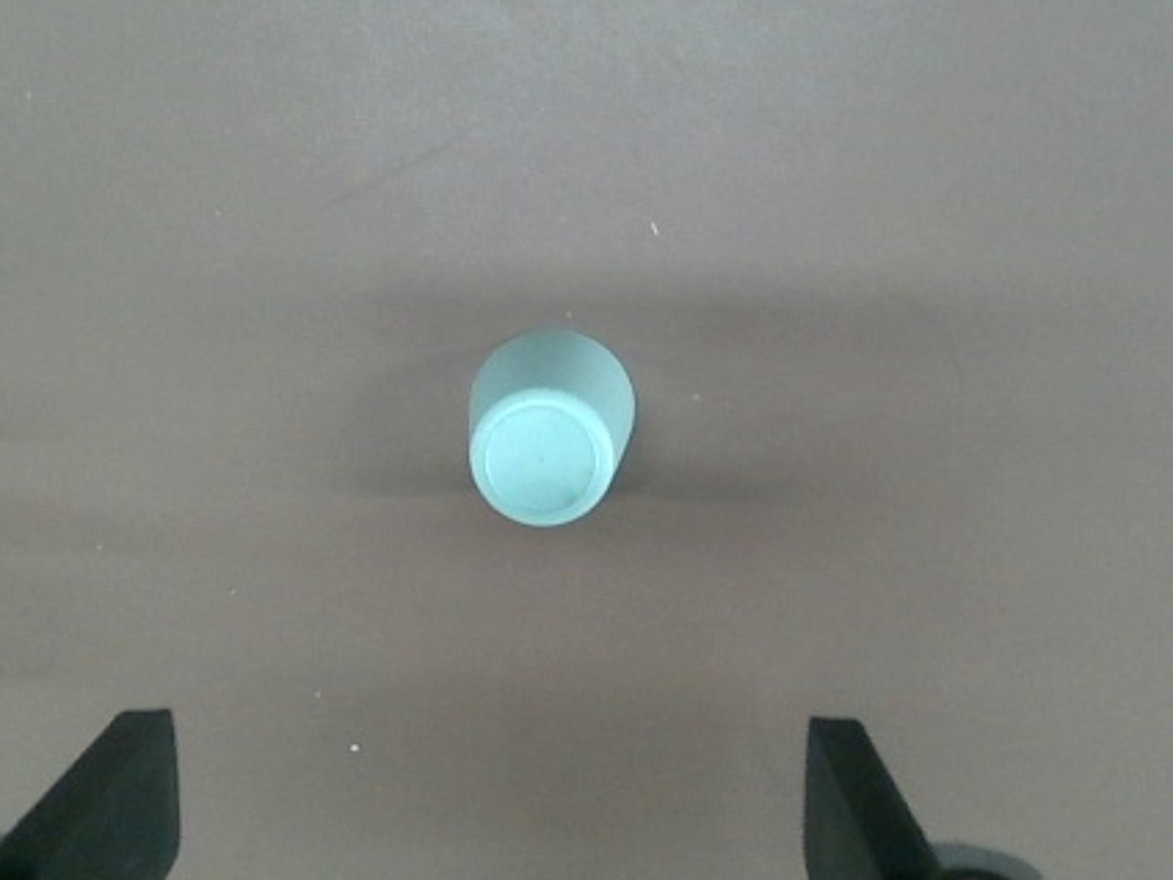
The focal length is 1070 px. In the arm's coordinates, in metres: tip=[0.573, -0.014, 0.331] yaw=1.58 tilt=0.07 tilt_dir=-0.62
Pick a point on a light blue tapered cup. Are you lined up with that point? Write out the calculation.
Light blue tapered cup: pixel (550, 404)
Spot straight below the gripper: (563, 399)
Error right in the picture ≈ -0.005 m
Error up in the picture ≈ -0.002 m
Picture right, in the arm's axes = (cos(yaw), sin(yaw)) = (cos(1.58), sin(1.58)) = (-0.009, 1.000)
Picture up, in the arm's axes = (-sin(yaw), cos(yaw)) = (-1.000, -0.009)
Move = error right × picture right + error up × picture up = -0.005 × (-0.009, 1.000) + (-0.002) × (-1.000, -0.009) = (0.002, -0.005) m
New position = tip + move = (0.573, -0.014) + (0.002, -0.005) = (0.575, -0.019) m
Distance to move = √(0.002² + (-0.005)²) = 0.005 m
Lined up (within 0.02 m)? 0.005 < 0.02, so yes
